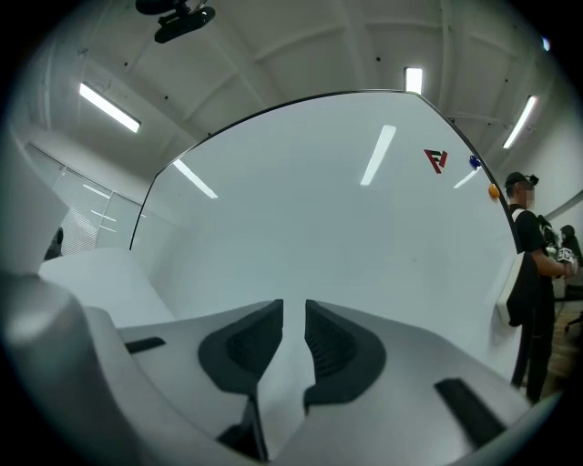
| point (258, 297) depth from viewpoint | 7.2 inches |
| distance from camera to point (205, 155) | 15.2 inches |
| point (226, 213) z-depth | 10.0 inches |
